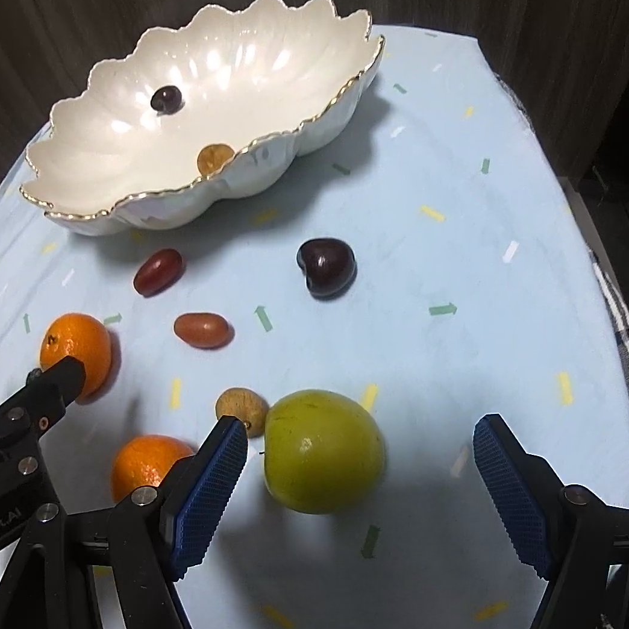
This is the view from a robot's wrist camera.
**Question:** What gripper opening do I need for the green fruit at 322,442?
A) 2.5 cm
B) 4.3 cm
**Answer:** B

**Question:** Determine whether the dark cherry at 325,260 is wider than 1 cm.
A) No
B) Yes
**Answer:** B

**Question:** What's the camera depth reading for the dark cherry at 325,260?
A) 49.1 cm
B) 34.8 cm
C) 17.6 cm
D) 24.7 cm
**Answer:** C

